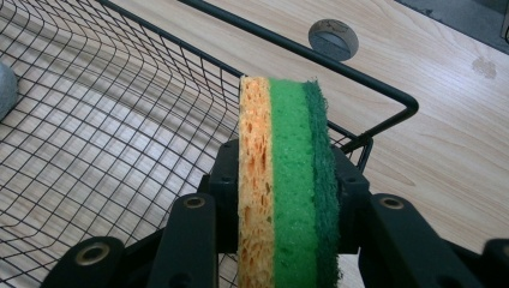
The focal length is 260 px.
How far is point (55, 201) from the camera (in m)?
0.178
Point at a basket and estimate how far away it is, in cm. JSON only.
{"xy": [119, 124], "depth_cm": 20.0}
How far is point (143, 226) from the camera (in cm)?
17.9
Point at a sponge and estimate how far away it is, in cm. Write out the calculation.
Location: (288, 209)
Endpoints: (238, 181), (334, 182)
Span in the image = sqrt((334 - 238)**2 + (182 - 181)**2) = 96 px
True span ~ 2.6 cm
Distance from the camera = focal length * true span / span in the image = 260 * 2.6 / 96 = 7.0 cm
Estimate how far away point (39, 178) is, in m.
0.181
